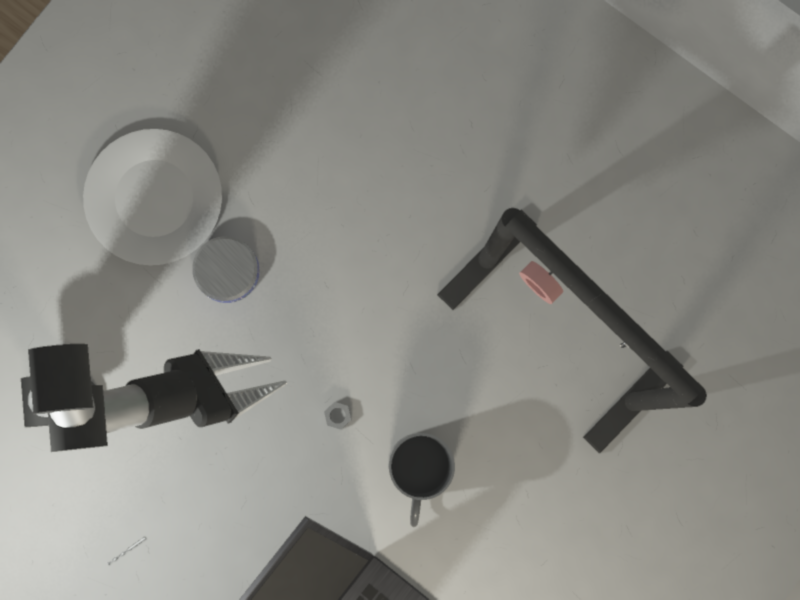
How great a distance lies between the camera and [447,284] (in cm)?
165.8

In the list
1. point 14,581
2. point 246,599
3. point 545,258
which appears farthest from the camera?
point 14,581

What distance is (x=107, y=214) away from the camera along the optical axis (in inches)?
65.44

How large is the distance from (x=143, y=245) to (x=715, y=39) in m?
0.784

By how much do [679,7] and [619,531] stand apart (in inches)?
26.58

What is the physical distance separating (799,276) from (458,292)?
0.457 meters

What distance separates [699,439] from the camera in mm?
1654

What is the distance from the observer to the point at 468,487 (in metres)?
1.643

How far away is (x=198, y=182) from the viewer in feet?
5.476

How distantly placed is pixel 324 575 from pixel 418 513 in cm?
13.8

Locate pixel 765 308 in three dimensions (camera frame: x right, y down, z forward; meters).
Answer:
(0.486, 0.011, 1.673)

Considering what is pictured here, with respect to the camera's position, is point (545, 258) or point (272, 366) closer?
point (545, 258)

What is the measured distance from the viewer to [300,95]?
1692mm

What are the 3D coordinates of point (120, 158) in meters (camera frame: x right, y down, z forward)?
(-0.371, -0.188, 1.669)

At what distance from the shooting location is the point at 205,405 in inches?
50.92

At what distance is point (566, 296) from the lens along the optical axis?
1670 millimetres
